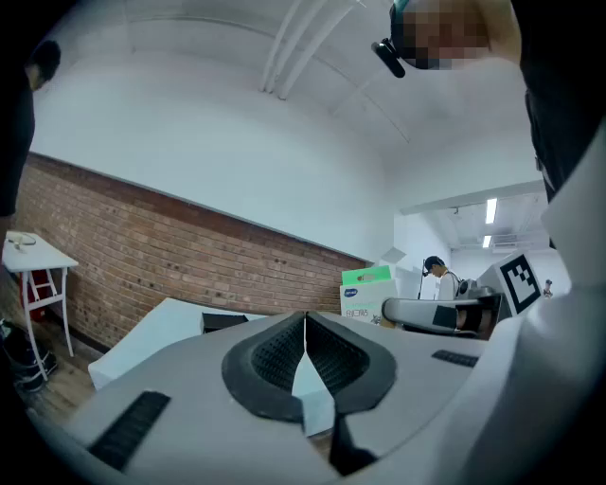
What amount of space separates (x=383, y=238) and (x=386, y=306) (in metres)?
1.660

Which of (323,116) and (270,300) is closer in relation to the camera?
(270,300)

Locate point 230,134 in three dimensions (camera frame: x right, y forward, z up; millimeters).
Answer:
(-562, 876, 828)

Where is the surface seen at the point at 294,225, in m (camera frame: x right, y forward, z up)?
(-0.075, 1.102, 0.122)

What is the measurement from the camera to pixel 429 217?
2.912 metres

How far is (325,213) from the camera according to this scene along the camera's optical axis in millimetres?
1264

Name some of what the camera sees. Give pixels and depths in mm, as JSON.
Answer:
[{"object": "bandage box", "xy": [366, 292], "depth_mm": 167}]

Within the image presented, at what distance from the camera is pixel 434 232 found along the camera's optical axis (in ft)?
10.161

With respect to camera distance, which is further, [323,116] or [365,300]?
[323,116]

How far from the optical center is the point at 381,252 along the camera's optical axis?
1.554m

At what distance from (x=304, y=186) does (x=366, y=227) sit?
868 millimetres

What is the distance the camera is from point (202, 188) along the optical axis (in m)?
0.788

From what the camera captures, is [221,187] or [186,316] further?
[221,187]

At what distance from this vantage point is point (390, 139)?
1.670 meters

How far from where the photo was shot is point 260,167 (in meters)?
0.991

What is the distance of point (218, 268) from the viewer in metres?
0.932

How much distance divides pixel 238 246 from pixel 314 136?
1305mm

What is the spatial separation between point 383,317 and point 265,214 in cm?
97.0
